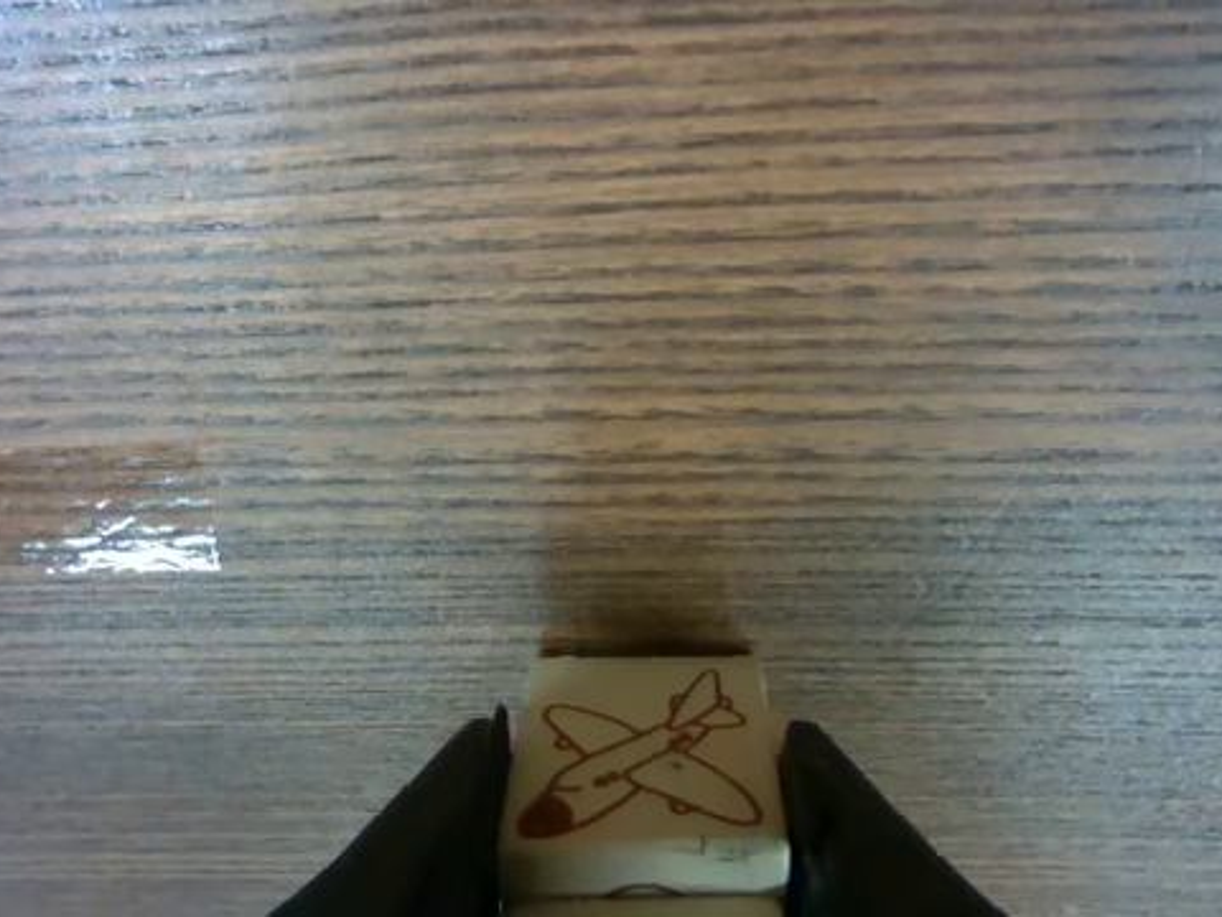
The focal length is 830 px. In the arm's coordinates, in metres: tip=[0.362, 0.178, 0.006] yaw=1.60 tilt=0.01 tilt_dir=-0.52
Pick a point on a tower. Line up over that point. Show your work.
Tower: pixel (650, 780)
Where the gripper would land: (642, 759)
Gap right in the image ≈ 0.000 m
Gap up in the image ≈ 0.005 m, after correcting for the viewing angle (in raw pixels, the point is below the landing spot)
Image right, in the arm's axes = (cos(yaw), sin(yaw)) = (cos(1.60), sin(1.60)) = (-0.029, 1.000)
Image up, in the arm's axes = (-sin(yaw), cos(yaw)) = (-1.000, -0.029)
Move = gap right × image right + gap up × image up = 0.000 × (-0.029, 1.000) + 0.005 × (-1.000, -0.029) = (-0.005, 0.000) m
Goal = tip + move = (0.362, 0.178) + (-0.005, 0.000) = (0.357, 0.178) m
Length of the move = √((-0.005)² + 0.000²) = 0.005 m
Lined up before the move (within 0.02 m)? 0.005 < 0.02, so yes
